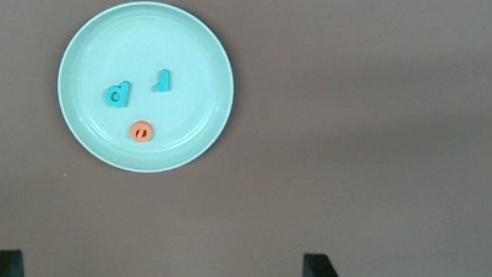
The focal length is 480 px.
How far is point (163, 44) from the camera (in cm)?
54.8
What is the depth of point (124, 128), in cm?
56.9
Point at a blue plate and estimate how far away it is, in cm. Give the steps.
Location: (145, 80)
Edges: (84, 25), (207, 148)
Size in pixels = sqrt((207 - 84)^2 + (148 - 25)^2) = 174 px
Physical size ≈ 19.9 cm
Distance from the camera = focal length * physical size / size in pixels = 480 * 19.9 / 174 = 54.9 cm
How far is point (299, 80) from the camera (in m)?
0.565
